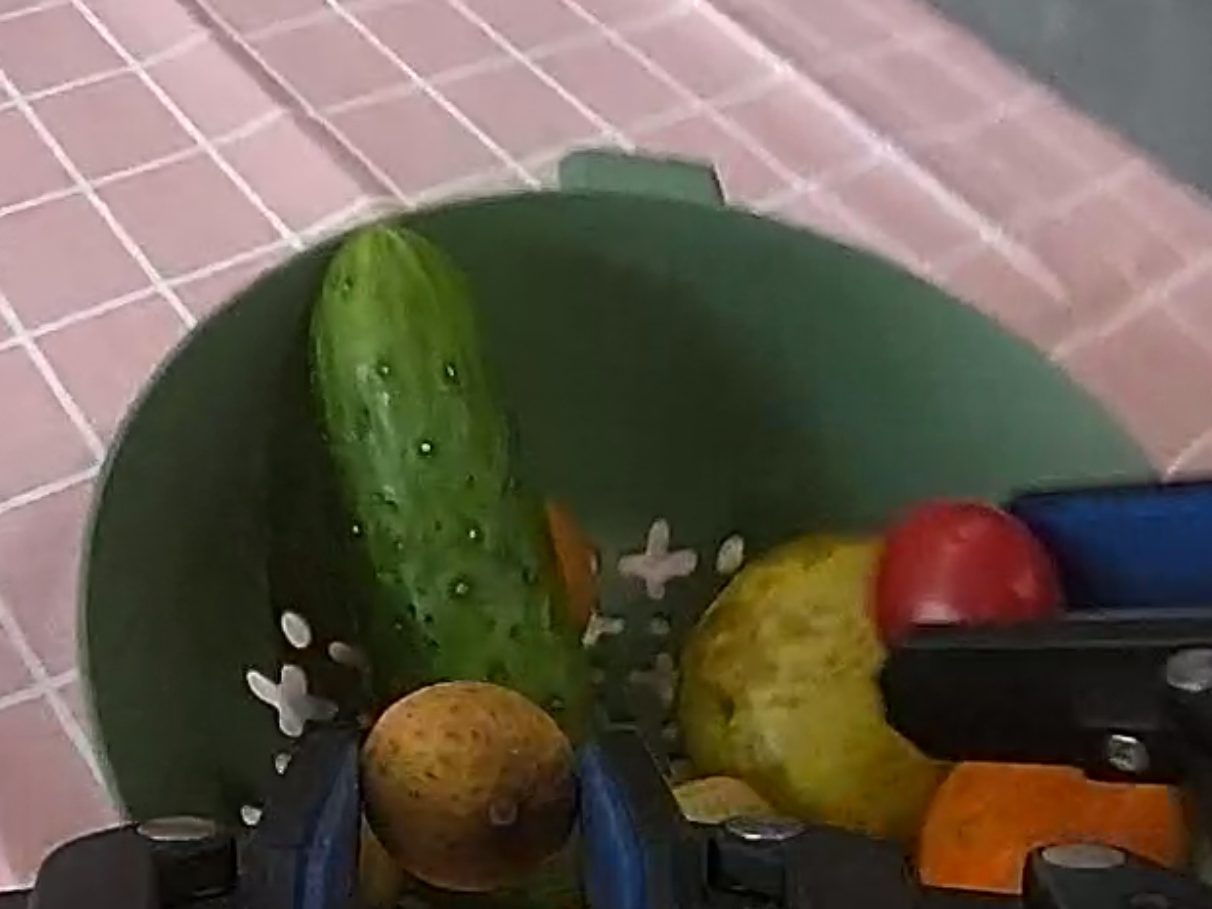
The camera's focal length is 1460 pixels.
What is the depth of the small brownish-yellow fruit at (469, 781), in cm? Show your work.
Physical size ~ 2.4 cm
Endpoints: (469, 681), (469, 894)
Size in pixels = 894 - 681 = 213 px
Distance from the camera = focal length * physical size / size in pixels = 1460 * 2.4 / 213 = 16.5 cm
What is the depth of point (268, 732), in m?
0.279
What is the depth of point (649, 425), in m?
0.314
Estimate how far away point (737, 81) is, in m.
0.478
